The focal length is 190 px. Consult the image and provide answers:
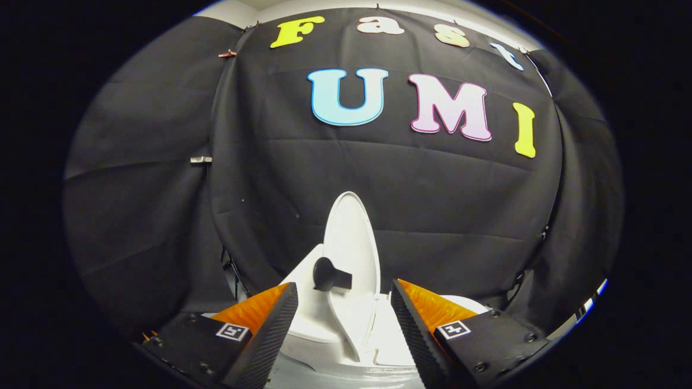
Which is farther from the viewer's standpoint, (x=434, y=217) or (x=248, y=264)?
(x=248, y=264)

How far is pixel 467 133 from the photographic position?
0.661 m

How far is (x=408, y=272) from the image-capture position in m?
0.814

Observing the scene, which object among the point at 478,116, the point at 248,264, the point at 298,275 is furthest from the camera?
the point at 248,264

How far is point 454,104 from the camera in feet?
2.108

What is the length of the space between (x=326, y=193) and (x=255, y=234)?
473 mm

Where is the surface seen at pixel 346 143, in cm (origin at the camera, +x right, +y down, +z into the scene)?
(0.2, -23.1, 74.7)

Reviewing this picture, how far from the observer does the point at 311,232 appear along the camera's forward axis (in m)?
0.838

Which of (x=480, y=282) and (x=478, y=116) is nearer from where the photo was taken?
(x=478, y=116)

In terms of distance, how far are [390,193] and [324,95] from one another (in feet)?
1.794

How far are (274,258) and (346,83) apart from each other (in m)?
1.027

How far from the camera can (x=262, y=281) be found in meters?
0.956

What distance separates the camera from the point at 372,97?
0.699 meters

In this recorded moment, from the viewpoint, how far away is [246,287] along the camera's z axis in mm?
969

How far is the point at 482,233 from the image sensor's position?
732 millimetres

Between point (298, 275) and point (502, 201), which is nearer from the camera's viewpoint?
point (298, 275)

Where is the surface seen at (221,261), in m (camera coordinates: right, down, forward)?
(-0.771, 0.453, 0.946)

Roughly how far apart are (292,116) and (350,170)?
1.205ft

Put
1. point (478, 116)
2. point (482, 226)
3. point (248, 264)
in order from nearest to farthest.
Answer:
point (478, 116) < point (482, 226) < point (248, 264)

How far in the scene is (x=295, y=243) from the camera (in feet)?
2.851

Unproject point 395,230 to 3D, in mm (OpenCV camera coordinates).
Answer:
(208, 174, 786)

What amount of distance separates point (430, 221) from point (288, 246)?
0.667m

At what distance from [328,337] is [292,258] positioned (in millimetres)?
689
